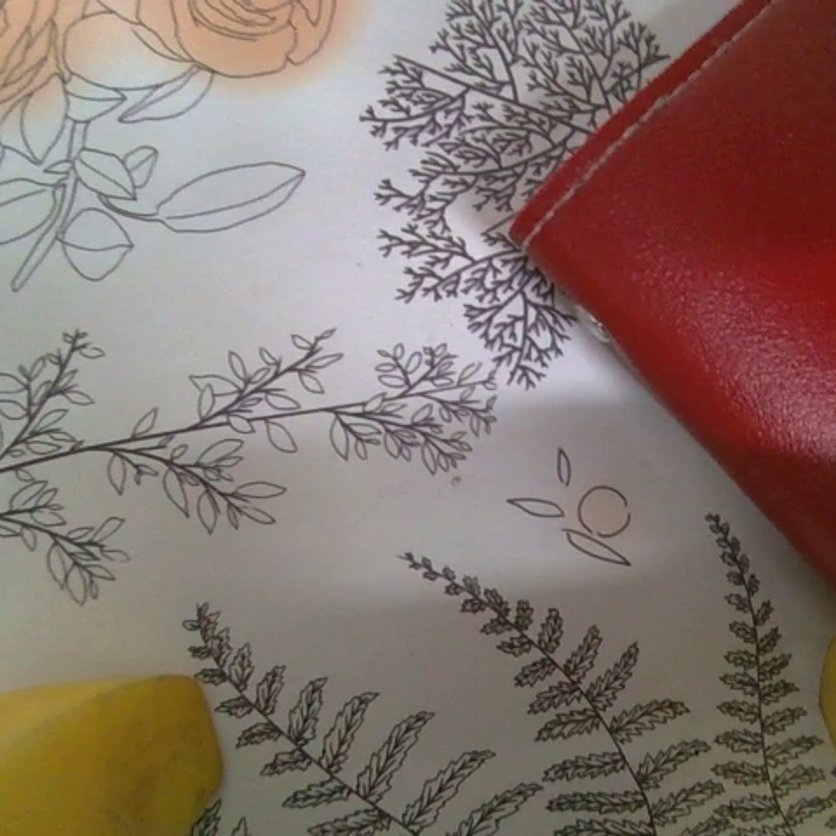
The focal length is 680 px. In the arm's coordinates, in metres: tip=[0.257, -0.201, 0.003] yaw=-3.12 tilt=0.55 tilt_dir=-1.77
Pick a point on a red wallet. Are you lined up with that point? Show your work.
Red wallet: pixel (786, 230)
Where the gripper would land: (505, 667)
Offset right in the picture: about 0.033 m
Offset up in the picture: about 0.056 m
Picture right, in the arm's axes = (cos(yaw), sin(yaw)) = (cos(-3.12), sin(-3.12)) = (-1.000, -0.022)
Picture up, in the arm's axes = (-sin(yaw), cos(yaw)) = (0.022, -1.000)
Move = offset right * picture right + offset up * picture up = 0.033 * (-1.000, -0.022) + 0.056 * (0.022, -1.000) = (-0.032, -0.057) m
Goal = tip + move = (0.257, -0.201) + (-0.032, -0.057) = (0.225, -0.258) m
Distance to move = sqrt((-0.032)^2 + (-0.057)^2) = 0.065 m
Lined up (within 0.02 m)? 0.065 >= 0.02, so no
